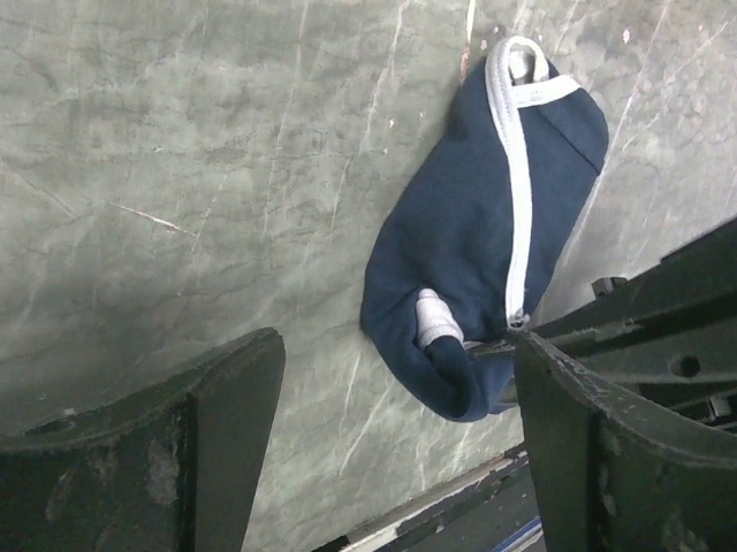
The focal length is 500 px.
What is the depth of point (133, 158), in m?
0.115
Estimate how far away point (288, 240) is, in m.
0.149
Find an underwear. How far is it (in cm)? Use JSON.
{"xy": [471, 229], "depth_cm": 17.7}
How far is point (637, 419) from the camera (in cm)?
8.1
